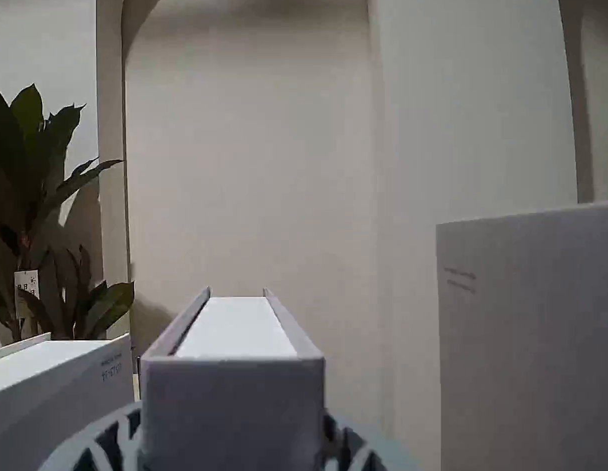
Find the depth of the thin book at pixel (231,392). Roughly 0.3 ft from the viewpoint.
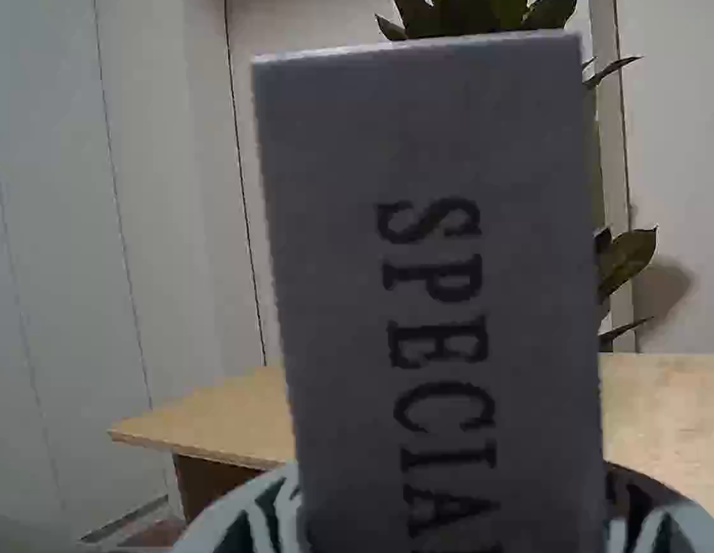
Find the depth of the point at (128,498). Roughly 7.4 ft from the viewpoint.
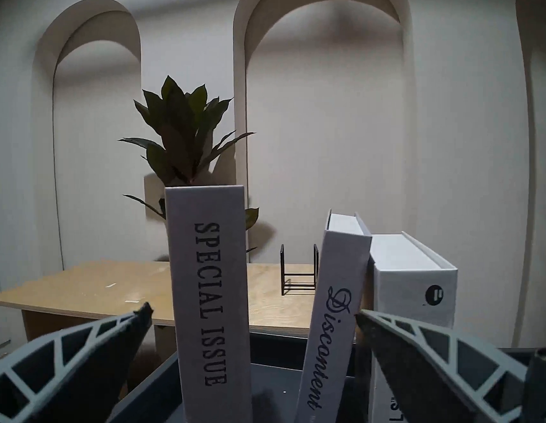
Find the depth of the point at (0,13). Roughly 5.3 ft from the viewpoint.
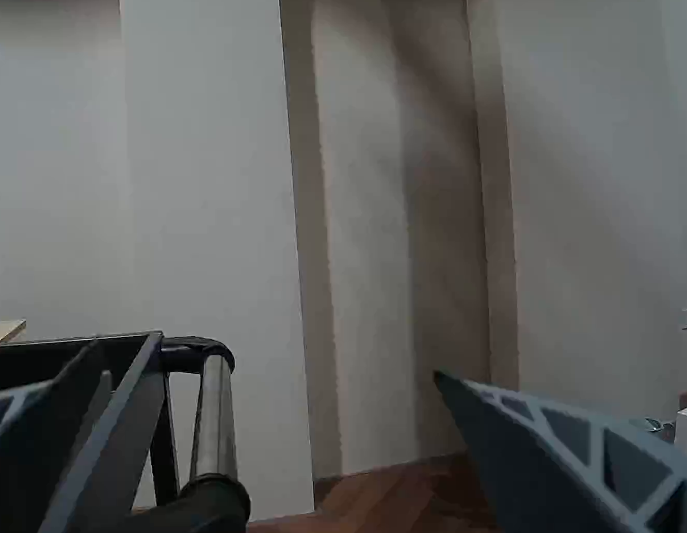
Find the depth of the cart handle at pixel (214,416). Roughly 1.0 ft from the viewpoint.
